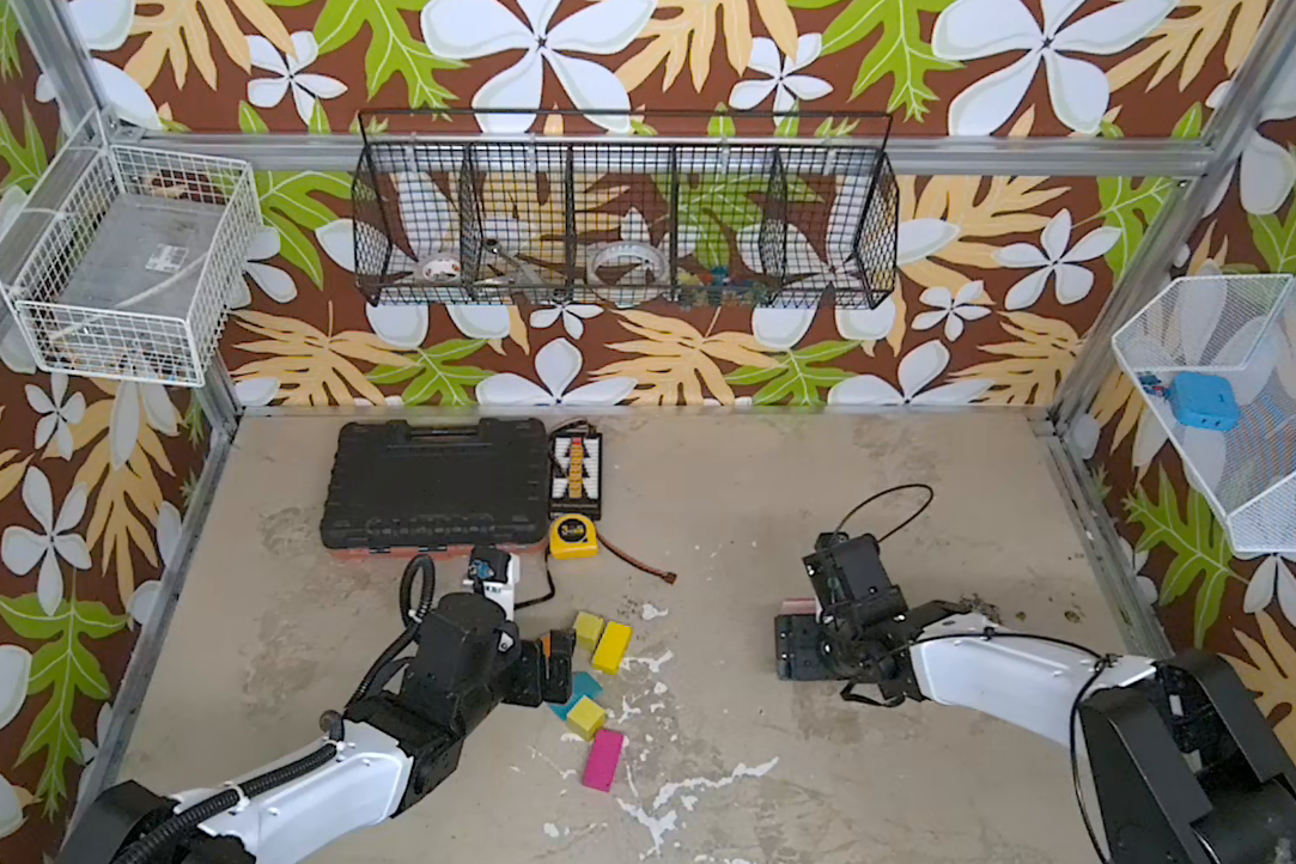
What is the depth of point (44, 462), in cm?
86.2
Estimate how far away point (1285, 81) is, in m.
0.87
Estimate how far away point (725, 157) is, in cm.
93.2
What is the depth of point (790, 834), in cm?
87.1
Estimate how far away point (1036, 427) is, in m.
1.24
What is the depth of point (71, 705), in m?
0.91
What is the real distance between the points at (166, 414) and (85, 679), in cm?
36.3
